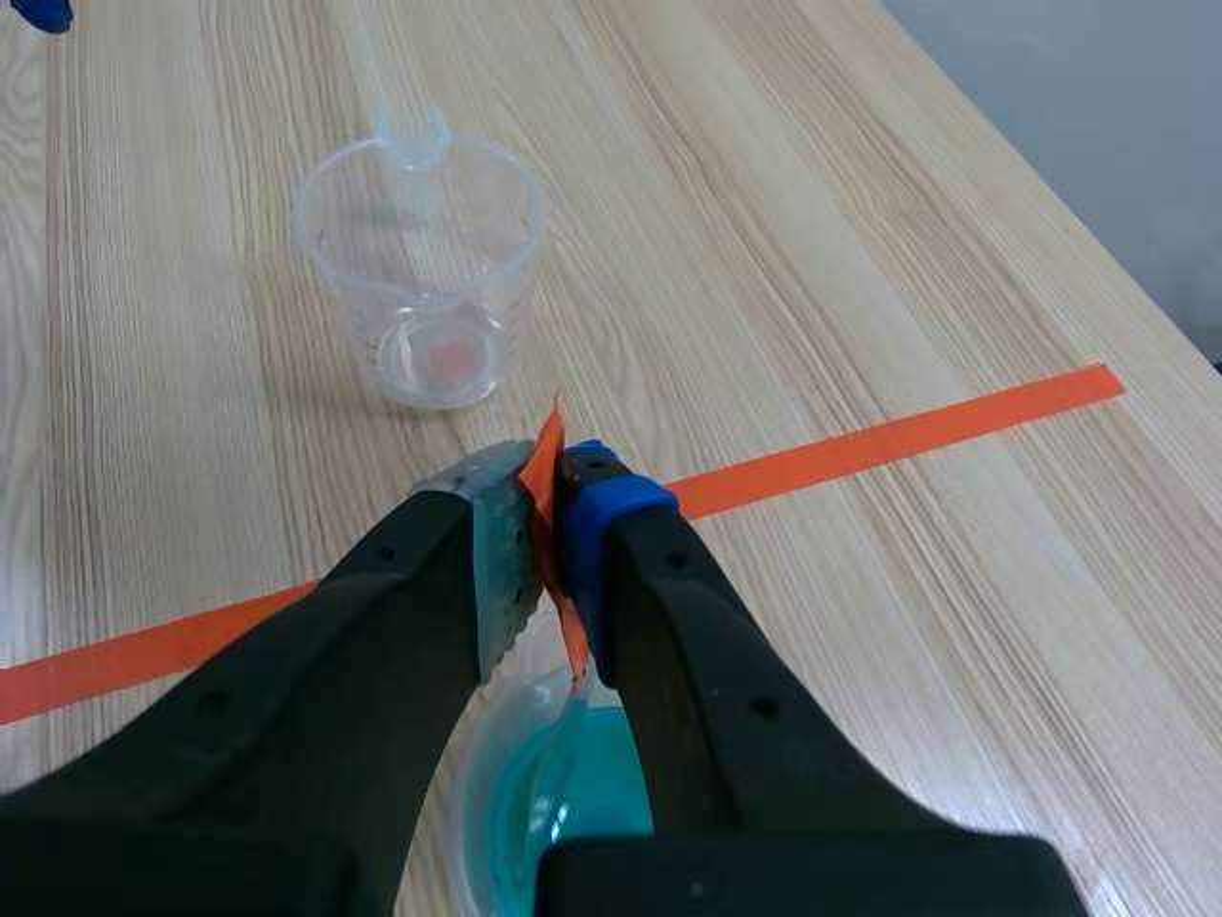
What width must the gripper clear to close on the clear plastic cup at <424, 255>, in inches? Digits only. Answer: 3.4
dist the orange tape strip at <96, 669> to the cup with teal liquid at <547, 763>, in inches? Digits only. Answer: 6.6
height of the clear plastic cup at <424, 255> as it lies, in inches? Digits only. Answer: 3.3
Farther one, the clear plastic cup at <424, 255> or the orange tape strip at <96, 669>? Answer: clear plastic cup
